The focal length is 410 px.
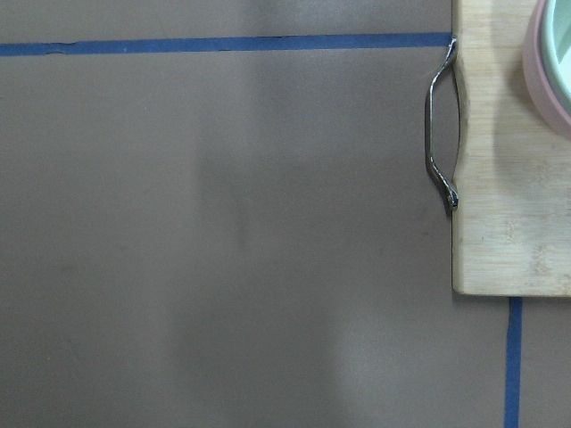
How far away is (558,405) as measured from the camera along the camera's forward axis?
0.947 ft

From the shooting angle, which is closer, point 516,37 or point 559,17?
point 559,17

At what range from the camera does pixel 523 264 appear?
275 mm

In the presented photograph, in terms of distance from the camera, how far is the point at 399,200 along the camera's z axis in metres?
0.30

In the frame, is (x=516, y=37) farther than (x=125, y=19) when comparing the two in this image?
No

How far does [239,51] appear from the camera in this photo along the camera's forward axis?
309 millimetres

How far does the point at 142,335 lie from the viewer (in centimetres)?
31.7

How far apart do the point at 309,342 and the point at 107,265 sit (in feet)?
0.55

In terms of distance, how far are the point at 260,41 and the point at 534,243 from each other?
240 millimetres

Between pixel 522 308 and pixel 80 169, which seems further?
pixel 80 169

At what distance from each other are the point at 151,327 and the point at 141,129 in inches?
6.01

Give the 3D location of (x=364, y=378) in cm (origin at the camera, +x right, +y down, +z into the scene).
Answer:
(5.8, 12.2, 30.2)

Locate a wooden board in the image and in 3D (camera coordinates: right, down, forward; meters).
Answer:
(508, 178), at (0.150, -0.023, 0.276)

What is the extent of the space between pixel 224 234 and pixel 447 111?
0.18 meters

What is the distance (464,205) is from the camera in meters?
0.28

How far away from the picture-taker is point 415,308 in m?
0.30

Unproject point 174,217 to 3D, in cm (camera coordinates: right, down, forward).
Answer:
(-8.5, 0.4, 31.4)

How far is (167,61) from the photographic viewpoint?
314 millimetres
